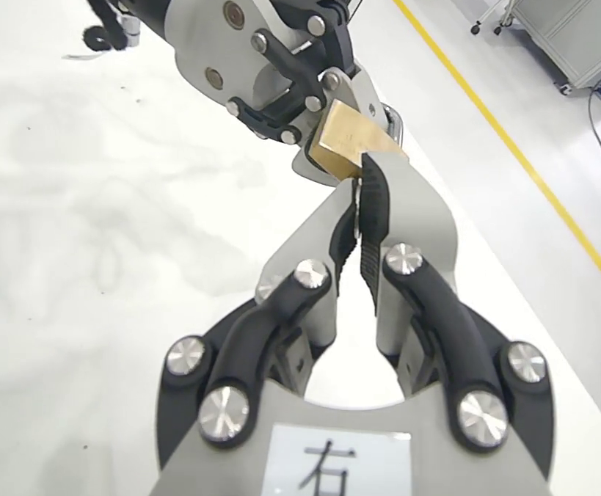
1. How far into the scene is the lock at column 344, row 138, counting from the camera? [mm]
about 142 mm
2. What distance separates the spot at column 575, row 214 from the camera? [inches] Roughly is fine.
about 72 in
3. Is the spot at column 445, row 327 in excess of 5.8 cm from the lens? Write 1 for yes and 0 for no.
1
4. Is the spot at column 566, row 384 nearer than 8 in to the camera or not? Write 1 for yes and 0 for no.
0
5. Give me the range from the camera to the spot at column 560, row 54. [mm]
about 2344 mm
